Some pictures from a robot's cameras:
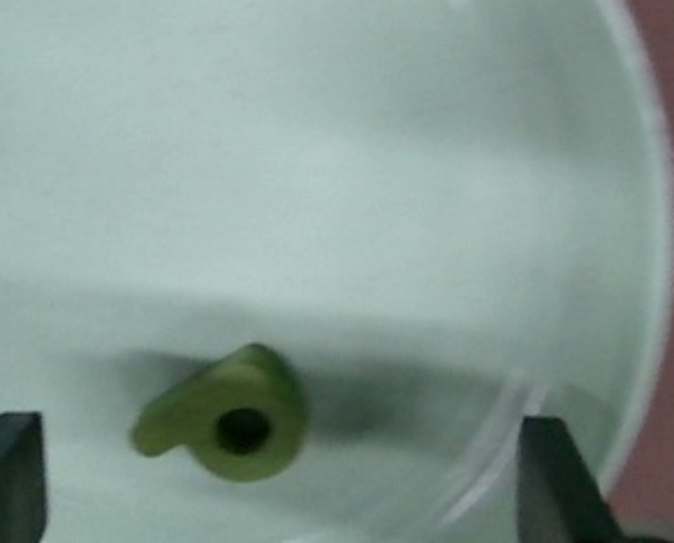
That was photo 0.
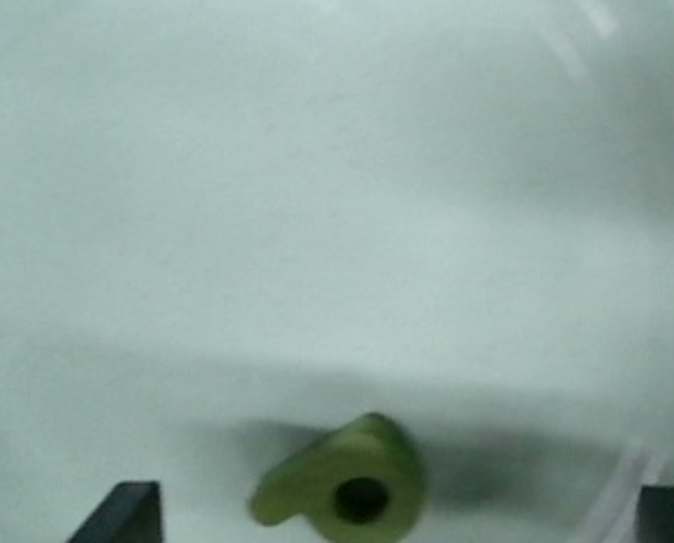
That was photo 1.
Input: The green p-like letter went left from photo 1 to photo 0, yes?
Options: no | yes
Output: yes
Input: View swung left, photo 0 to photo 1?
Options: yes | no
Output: yes
